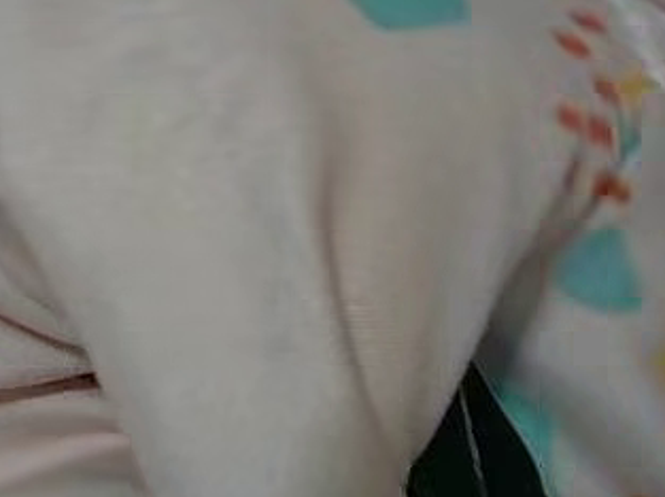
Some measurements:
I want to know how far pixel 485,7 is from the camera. approx. 9.8 cm
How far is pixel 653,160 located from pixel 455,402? approx. 5.9 cm
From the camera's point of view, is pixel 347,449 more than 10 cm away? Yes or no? no
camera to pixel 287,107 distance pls approx. 7.4 cm
